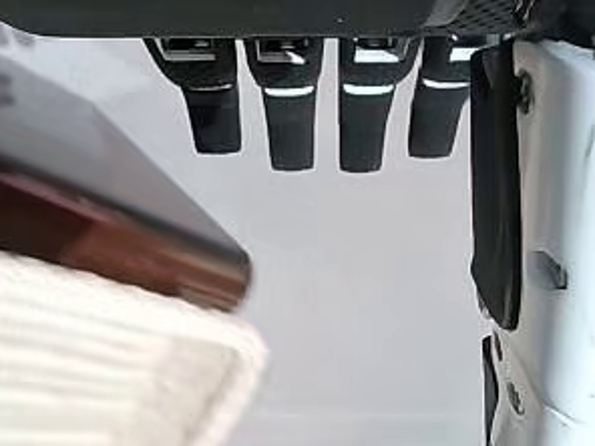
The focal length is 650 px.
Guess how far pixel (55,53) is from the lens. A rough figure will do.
0.78m.
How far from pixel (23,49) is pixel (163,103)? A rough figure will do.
0.20m.
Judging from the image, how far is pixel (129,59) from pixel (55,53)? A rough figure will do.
0.10m.
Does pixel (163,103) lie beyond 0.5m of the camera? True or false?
True.
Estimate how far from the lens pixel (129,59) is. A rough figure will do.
0.84m.
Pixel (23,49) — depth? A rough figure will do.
0.75m.
